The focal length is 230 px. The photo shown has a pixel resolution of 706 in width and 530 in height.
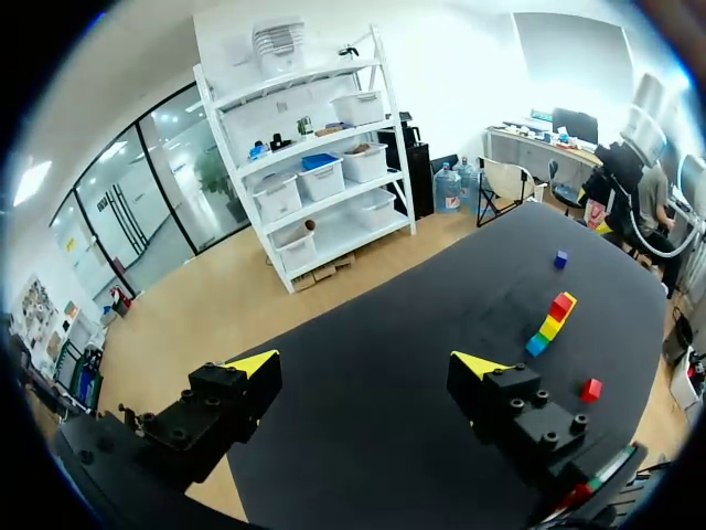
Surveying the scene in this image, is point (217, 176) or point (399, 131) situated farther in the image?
point (217, 176)

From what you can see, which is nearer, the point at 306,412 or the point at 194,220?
the point at 306,412

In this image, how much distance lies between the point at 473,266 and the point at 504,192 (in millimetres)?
1347

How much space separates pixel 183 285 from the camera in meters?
2.090

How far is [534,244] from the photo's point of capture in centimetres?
53.3

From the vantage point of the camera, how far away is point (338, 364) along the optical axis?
40.7cm

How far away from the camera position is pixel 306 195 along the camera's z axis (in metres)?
1.485

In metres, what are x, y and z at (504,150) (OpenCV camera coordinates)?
(1.914, -1.616, 2.422)

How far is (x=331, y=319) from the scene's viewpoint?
493mm

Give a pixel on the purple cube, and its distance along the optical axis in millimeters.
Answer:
[559, 260], 439 millimeters

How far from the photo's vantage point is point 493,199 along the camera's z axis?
187.6 centimetres

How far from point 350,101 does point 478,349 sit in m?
1.435

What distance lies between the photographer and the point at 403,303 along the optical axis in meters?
0.491

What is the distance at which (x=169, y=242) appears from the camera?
229.9cm

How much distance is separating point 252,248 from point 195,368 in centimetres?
142.3

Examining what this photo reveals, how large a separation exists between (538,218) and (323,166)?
1.194m

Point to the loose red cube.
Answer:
[591, 390]

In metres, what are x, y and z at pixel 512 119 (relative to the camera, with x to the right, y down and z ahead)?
(2.093, -2.110, 2.252)

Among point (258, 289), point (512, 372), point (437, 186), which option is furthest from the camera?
point (437, 186)

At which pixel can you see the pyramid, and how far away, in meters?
[552,322], 0.275 meters
